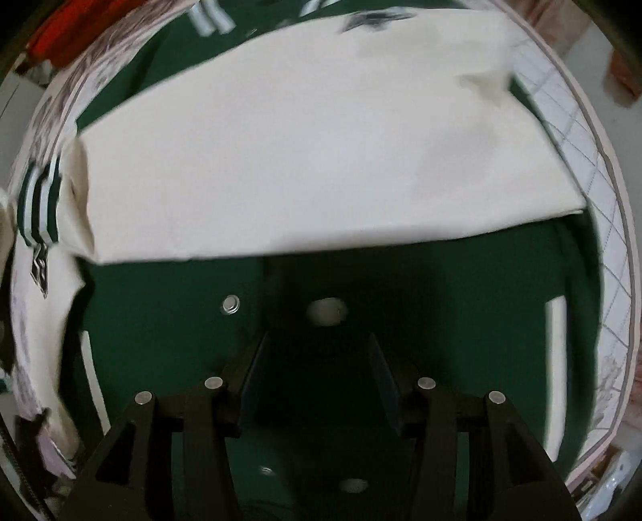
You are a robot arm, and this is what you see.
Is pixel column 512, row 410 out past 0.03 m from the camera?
Yes
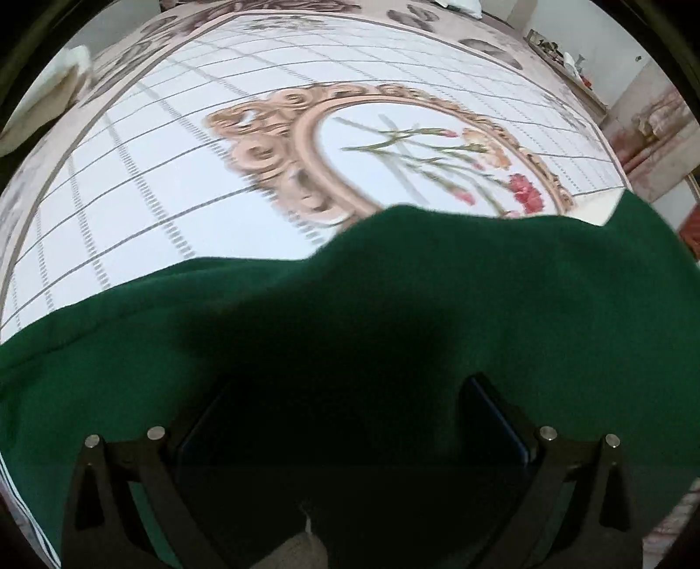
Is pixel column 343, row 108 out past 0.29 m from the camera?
No
